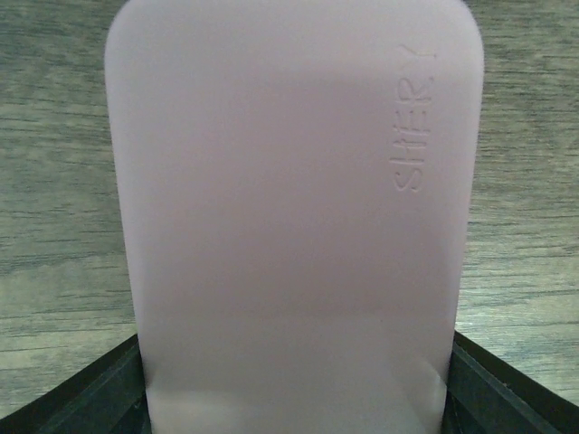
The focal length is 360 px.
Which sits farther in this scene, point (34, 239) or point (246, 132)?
point (34, 239)

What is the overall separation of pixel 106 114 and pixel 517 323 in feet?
0.440

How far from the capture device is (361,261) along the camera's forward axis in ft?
0.229

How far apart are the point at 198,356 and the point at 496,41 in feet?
0.339

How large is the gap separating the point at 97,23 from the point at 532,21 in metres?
0.108

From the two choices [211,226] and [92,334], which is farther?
[92,334]

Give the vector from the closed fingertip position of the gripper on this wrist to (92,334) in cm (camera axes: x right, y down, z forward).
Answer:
(-6.3, 0.1, 1.4)

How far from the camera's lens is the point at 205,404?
2.99 inches

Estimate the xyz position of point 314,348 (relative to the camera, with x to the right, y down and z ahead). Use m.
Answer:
(0.004, 0.027, 0.074)

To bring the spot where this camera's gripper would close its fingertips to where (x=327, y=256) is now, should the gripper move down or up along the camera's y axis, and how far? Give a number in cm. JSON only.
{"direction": "up", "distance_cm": 2.8}

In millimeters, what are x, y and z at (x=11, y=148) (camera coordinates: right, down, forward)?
(-77, -19, 95)

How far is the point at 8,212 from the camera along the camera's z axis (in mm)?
100

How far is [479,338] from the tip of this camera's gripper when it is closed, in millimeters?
59

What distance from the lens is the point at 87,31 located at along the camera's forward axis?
8.8 cm

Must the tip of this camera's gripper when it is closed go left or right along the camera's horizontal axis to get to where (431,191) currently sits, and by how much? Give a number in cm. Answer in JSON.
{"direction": "right", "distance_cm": 2.6}

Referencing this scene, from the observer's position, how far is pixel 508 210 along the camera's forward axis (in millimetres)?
99

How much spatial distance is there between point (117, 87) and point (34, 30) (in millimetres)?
48

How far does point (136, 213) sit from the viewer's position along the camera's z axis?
67mm

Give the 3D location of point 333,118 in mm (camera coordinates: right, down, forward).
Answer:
(7, -18, 64)

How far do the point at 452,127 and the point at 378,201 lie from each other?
1.9 centimetres

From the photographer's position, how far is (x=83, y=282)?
105 millimetres

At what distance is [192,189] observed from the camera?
66 millimetres

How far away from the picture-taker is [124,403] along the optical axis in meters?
0.066

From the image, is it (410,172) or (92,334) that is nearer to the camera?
(410,172)

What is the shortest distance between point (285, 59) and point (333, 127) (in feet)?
0.048
